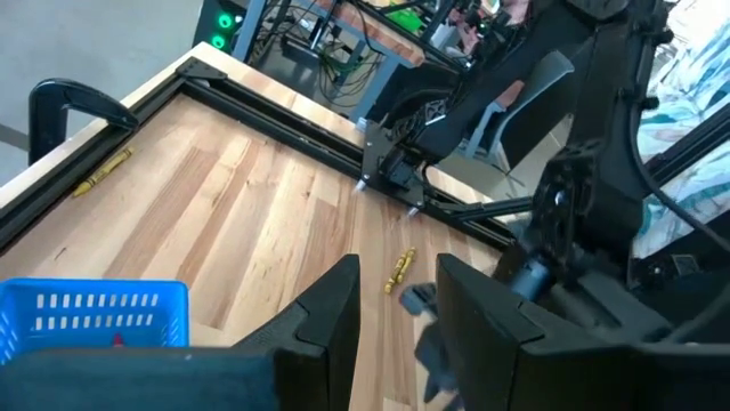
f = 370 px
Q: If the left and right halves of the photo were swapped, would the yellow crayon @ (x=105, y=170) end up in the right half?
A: yes
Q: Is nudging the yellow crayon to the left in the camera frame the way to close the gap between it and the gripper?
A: no
